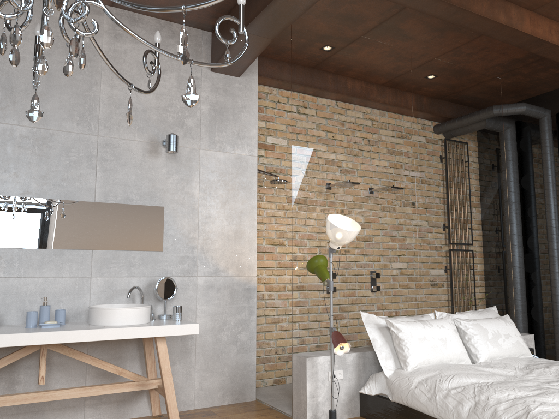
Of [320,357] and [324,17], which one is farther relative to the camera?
[324,17]

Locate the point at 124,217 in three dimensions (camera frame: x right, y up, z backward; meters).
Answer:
(-1.26, -0.06, -3.93)

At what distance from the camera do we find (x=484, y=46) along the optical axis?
4802 mm

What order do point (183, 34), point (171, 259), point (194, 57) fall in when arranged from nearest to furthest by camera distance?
point (183, 34) → point (171, 259) → point (194, 57)

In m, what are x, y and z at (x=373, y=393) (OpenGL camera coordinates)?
(0.71, -1.39, -3.66)

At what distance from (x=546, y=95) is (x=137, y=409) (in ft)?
19.1

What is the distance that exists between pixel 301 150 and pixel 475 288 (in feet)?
7.95

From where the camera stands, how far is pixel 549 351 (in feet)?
19.0

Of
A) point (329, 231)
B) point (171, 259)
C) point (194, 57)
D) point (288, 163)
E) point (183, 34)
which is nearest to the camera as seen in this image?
point (183, 34)

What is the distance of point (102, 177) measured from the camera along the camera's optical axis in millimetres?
3888

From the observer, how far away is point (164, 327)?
11.3 feet

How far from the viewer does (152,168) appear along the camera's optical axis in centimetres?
410

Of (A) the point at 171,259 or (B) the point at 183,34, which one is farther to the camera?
(A) the point at 171,259

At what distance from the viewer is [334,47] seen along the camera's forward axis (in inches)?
174

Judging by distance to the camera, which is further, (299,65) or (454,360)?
(299,65)

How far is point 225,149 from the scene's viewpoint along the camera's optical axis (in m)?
4.45

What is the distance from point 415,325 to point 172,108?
2.74m

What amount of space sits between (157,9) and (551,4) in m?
3.83

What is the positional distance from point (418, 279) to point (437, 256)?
346mm

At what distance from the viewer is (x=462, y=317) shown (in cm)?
437

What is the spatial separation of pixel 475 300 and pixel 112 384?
3560 mm

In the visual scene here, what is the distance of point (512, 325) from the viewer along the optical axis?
438 cm

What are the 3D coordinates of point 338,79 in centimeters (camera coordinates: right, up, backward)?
(54, 118, -440)
